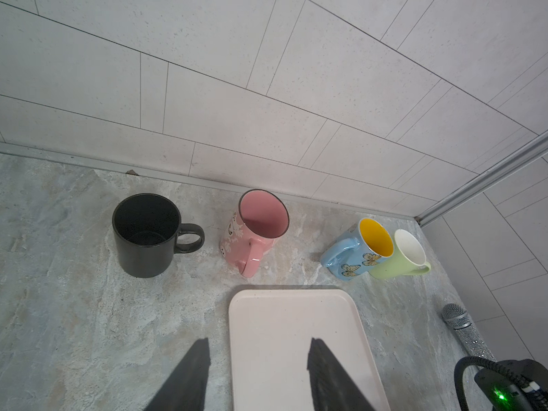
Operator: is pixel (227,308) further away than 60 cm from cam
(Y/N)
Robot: N.
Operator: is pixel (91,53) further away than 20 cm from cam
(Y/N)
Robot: Y.
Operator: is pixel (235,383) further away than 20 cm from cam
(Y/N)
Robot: Y.
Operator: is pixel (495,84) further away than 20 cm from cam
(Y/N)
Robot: Y.
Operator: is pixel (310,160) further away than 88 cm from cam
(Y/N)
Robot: N.
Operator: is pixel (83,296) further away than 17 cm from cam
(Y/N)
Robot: Y.
